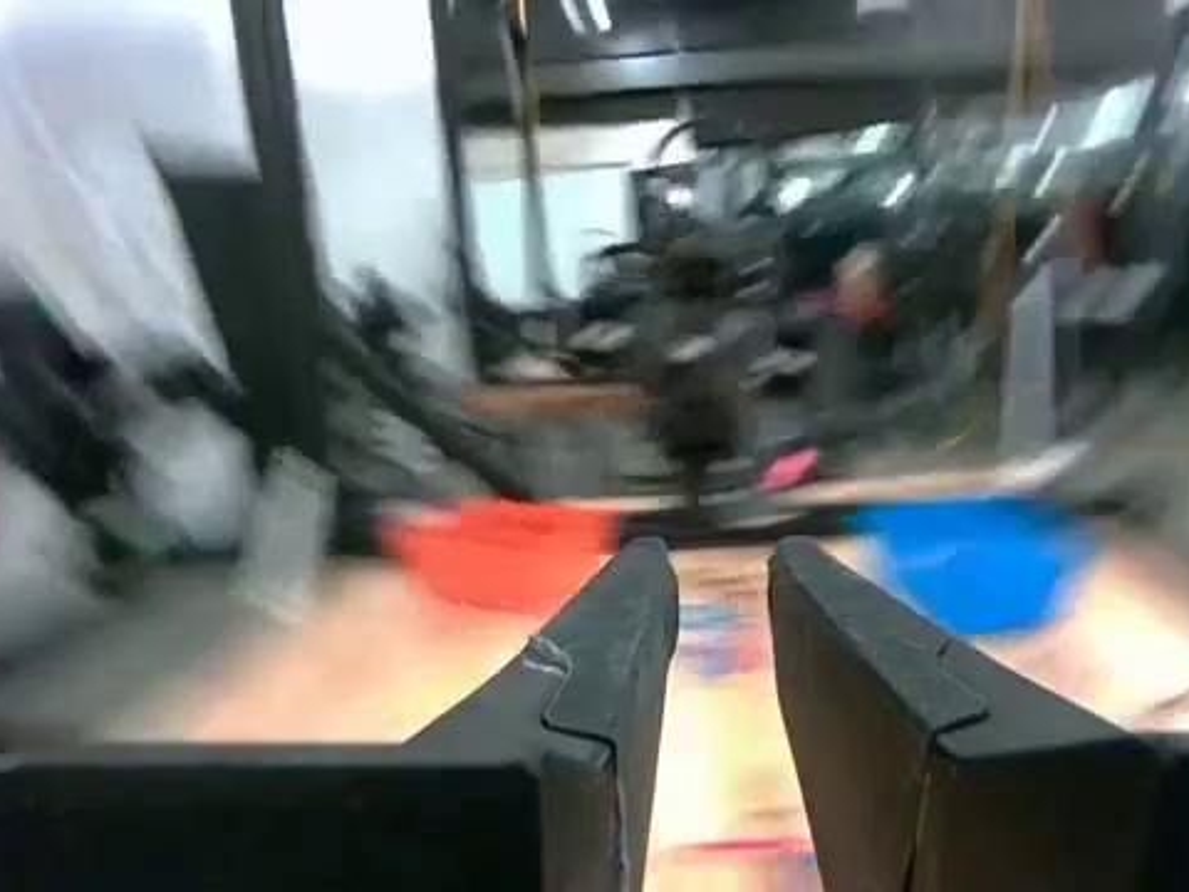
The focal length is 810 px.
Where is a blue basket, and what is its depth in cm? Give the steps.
Pixel: (942, 561)
Edges: (883, 572), (1086, 560)
Span in the image = √((1086 − 883)² + (572 − 560)²) = 203 px
Real span ≈ 14.7 cm
Distance from the camera = focal length × real span / span in the image = 810 × 14.7 / 203 = 58.7 cm
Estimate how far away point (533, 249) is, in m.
3.973
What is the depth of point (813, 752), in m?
0.086
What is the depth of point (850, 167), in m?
3.824
